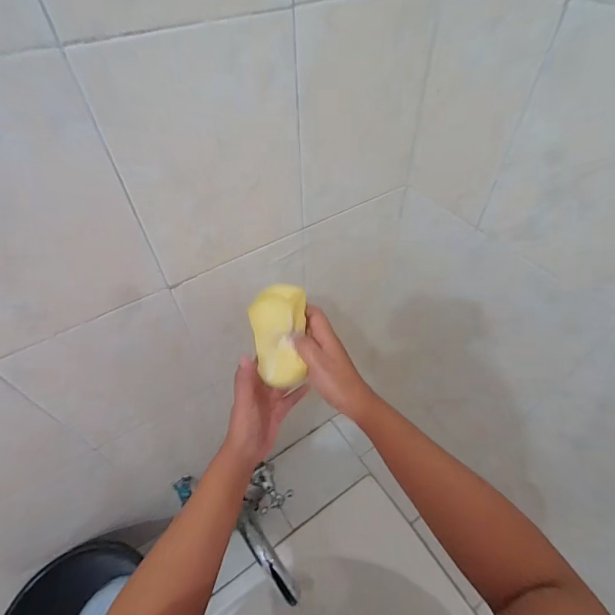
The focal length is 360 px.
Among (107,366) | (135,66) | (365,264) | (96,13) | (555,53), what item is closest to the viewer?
(96,13)

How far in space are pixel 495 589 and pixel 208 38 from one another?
0.554 meters

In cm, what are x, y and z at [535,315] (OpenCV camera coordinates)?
(32.1, 1.1, 50.9)

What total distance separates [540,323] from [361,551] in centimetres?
72.2

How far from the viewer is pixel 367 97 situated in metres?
0.448

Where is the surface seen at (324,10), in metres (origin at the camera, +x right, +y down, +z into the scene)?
(0.017, -0.288, 0.350)

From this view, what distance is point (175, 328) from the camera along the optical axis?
51.1 centimetres

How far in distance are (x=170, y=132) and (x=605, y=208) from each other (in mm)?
442

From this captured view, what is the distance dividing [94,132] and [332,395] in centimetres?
33.0

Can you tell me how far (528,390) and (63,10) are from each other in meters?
0.692

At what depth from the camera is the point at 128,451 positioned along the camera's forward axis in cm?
61.8

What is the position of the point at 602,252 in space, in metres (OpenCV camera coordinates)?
(0.321, -0.060, 0.394)

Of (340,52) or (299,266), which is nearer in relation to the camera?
(340,52)

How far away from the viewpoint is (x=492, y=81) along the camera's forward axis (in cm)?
41.0

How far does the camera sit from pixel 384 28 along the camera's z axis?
1.314ft

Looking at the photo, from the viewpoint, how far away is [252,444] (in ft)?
1.358

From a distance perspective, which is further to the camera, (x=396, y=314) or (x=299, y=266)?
(x=396, y=314)

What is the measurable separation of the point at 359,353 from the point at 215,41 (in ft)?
1.899

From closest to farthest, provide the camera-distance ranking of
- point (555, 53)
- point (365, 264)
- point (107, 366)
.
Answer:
point (555, 53)
point (107, 366)
point (365, 264)

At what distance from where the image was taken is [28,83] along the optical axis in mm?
267

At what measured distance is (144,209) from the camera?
37.3 cm

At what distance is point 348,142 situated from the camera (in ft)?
1.555

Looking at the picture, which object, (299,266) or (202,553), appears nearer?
(202,553)
